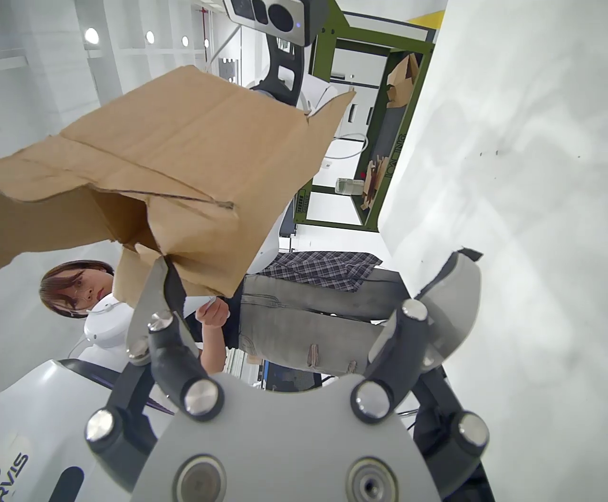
Guess how far the spot at pixel (328, 300) is from the lens. (in millimetres)
679 millimetres
Guess how far the spot at pixel (274, 146) is from the lens. (in millimetres)
99 millimetres
Guess how far the spot at pixel (77, 226) is from the lens. (in millimetres)
114 millimetres
Guess how far the spot at pixel (445, 303) is from the lens. (in millimetres)
77 millimetres
Guess how far the spot at pixel (428, 150) is from the lens. (in millimetres)
355 millimetres
